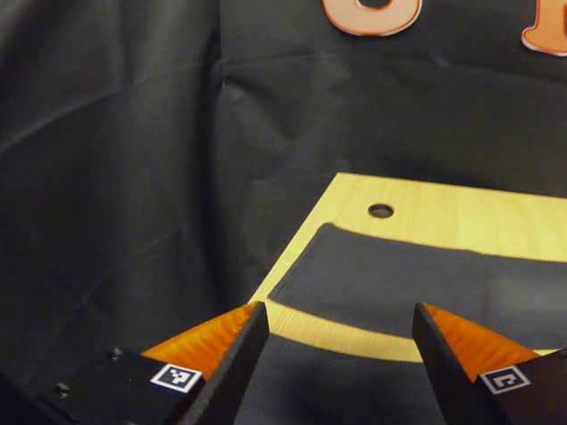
**Estimate the camera's range to the point at (474,335).
Options: 5 cm | 10 cm**
10 cm

**Depth to the point at (467,390), please.
Options: 6 cm | 9 cm**
6 cm

**the depth at the point at (447,343)?
Options: 13 cm | 10 cm**
10 cm

**Find the distance between the point at (224,322) and the camera.
Options: 7 cm | 13 cm | 9 cm**
13 cm

**What's the distance from my viewpoint to the point at (457,294)?
Options: 53 cm | 89 cm | 147 cm | 32 cm**
32 cm

**how far the point at (439,358) from the point at (474,335)
Options: 9 cm | 4 cm | 2 cm | 1 cm**
2 cm

**I'd like the distance from the camera to the point at (326,404).
Options: 23 cm | 10 cm | 15 cm**
23 cm

**how far away is the point at (439,358) from the camera in this shot
Options: 9 cm | 4 cm | 6 cm**
9 cm

